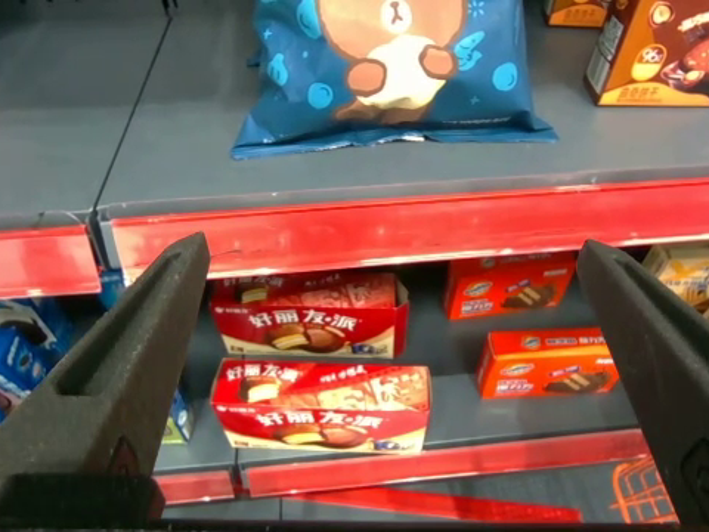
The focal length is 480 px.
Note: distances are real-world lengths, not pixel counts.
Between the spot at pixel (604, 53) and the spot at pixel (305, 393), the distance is 392mm.
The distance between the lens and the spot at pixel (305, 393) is 497mm.
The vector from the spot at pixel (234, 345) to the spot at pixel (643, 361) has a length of 590mm.
